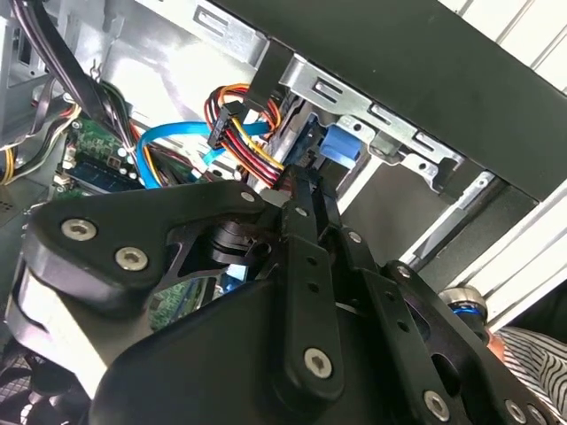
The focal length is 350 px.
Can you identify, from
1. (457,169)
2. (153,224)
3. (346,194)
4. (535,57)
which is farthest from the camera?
(535,57)

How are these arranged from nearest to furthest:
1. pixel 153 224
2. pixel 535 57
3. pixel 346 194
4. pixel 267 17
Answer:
pixel 153 224
pixel 267 17
pixel 346 194
pixel 535 57

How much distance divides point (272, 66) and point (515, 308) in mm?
451

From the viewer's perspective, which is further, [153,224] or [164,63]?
[164,63]

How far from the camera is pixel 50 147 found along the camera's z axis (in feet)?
1.002

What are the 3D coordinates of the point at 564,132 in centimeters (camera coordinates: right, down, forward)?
(10.7, -3.0, 13.2)

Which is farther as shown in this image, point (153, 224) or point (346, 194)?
point (346, 194)

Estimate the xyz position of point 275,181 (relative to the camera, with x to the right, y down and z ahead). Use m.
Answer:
(-0.003, -0.013, 0.154)

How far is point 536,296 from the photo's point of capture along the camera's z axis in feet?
1.355

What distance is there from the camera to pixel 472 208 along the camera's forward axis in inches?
6.08

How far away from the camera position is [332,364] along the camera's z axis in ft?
0.211

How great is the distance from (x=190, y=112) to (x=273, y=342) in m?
0.275

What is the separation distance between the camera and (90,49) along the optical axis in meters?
0.224

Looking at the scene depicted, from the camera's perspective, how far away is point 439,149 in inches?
5.56

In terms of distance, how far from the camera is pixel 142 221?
0.081 meters

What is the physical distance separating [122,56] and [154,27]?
0.037 m

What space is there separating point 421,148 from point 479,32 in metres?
0.044

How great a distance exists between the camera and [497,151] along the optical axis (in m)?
0.136

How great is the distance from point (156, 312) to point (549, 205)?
446mm

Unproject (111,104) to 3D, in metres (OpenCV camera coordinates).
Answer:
(-0.111, -0.069, 0.226)

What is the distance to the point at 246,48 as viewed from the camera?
0.123 metres

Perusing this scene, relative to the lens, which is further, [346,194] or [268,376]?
[346,194]

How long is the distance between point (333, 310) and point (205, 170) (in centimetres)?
20.6
